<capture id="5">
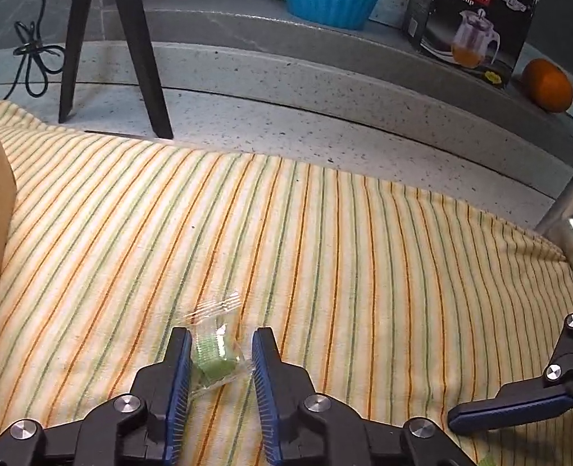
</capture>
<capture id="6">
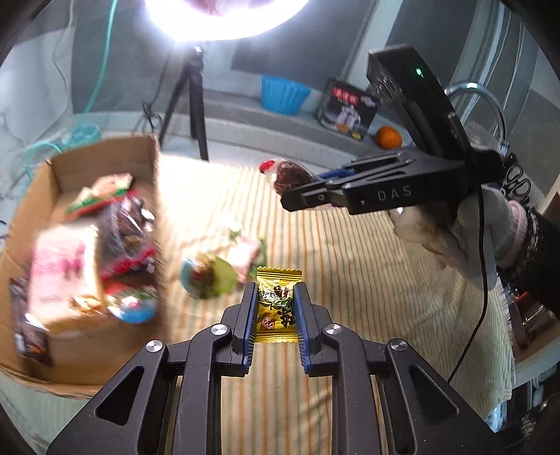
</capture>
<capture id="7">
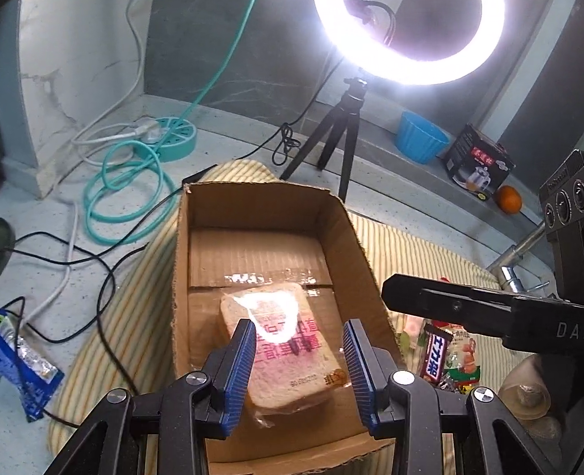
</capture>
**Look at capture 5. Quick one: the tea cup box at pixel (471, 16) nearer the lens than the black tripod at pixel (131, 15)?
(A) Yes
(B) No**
(B) No

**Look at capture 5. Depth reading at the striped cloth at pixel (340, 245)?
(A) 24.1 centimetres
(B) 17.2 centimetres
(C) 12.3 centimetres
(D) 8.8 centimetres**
(B) 17.2 centimetres

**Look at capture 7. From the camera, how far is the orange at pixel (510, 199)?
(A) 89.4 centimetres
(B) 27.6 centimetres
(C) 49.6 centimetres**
(C) 49.6 centimetres

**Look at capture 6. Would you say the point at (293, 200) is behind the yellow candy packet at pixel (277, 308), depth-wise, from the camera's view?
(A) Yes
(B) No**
(A) Yes

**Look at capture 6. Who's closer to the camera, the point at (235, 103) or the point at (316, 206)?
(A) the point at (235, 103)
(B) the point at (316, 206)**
(B) the point at (316, 206)

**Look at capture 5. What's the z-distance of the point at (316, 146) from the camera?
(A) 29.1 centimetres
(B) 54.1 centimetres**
(A) 29.1 centimetres

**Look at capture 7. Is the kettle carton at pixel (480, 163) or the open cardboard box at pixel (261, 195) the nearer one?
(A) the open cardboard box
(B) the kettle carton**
(A) the open cardboard box

